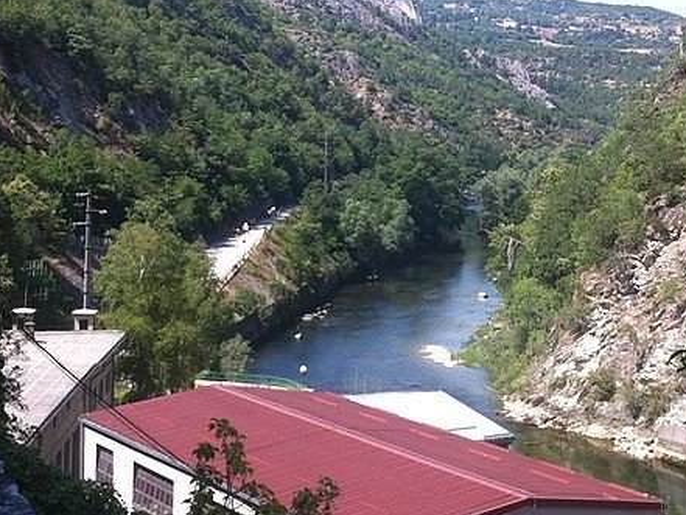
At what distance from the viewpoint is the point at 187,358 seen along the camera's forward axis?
32802 mm

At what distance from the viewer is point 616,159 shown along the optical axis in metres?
50.6

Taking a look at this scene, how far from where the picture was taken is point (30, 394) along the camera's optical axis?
2167 cm

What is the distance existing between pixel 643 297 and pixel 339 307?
17.8 metres

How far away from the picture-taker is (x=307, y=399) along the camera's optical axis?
20.4 m

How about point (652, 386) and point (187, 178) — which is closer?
point (652, 386)

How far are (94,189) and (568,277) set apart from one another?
1899 centimetres

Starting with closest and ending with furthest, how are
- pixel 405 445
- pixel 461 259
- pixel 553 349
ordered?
pixel 405 445, pixel 553 349, pixel 461 259

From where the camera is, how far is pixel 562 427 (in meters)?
37.7

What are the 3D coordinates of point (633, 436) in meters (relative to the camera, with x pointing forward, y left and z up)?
(35.56, -8.81, -5.42)

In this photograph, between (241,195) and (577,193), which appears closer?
(577,193)

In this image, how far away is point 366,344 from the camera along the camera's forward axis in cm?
4694

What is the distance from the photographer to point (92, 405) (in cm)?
2243

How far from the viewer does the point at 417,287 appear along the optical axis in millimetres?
62680

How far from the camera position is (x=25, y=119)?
170 ft

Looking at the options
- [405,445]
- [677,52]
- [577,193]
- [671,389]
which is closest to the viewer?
[405,445]

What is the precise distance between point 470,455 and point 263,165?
5124 centimetres

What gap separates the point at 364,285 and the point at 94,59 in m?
17.7

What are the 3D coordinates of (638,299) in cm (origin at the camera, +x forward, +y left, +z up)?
(4132, -1040, -148)

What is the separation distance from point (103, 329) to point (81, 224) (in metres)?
9.07

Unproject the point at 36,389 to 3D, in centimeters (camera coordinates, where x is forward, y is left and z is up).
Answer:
(2210, 558, -242)

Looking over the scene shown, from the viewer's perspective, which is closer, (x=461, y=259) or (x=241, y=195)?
(x=241, y=195)

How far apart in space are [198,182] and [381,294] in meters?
10.6
